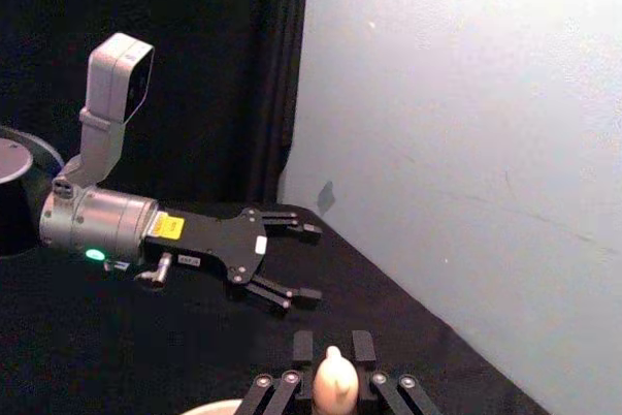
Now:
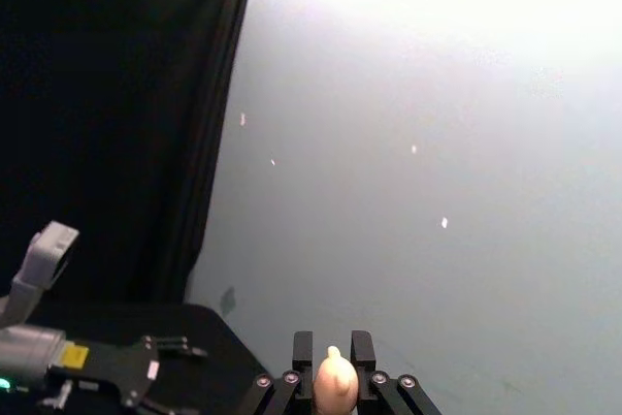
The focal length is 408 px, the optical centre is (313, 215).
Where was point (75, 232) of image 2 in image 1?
[148, 47]
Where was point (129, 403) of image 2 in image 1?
[237, 279]
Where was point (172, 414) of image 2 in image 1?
[290, 294]
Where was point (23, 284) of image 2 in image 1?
[92, 117]
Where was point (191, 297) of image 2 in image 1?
[284, 198]
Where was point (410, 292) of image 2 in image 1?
[588, 147]
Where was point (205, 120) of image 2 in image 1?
out of view
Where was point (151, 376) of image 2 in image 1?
[259, 251]
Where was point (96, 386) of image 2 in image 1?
[197, 261]
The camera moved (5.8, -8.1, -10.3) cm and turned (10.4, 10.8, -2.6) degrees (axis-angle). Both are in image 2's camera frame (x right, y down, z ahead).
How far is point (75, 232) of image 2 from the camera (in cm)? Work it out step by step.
In image 1: (148, 47)
Lens distortion: small
With the camera's turn undone = (148, 47) rotated by (-10.4, -10.8, 2.6) degrees = (70, 108)
Shift in y = 108 − 232 = -124 px
Pixels from centre = 108 − 215 = -107 px
Depth = (focal length × move down − pixels from centre × move ahead) / shift = (408 × (-8.1) − (-107) × (-10.3)) / (-124) = (-3304.8 − 1102.1) / (-124) = -4406.9 / (-124) = 35.5 cm
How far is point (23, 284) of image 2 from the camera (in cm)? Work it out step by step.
In image 1: (92, 117)
Lens distortion: small
With the camera's turn undone = (92, 117) rotated by (-10.4, -10.8, 2.6) degrees = (-7, 173)
Shift in y = 173 − 284 = -111 px
Pixels from centre = 173 − 215 = -42 px
Depth = (focal length × move down − pixels from centre × move ahead) / shift = (408 × (-8.1) − (-42) × (-10.3)) / (-111) = (-3304.8 − 432.6) / (-111) = -3737.4 / (-111) = 33.7 cm
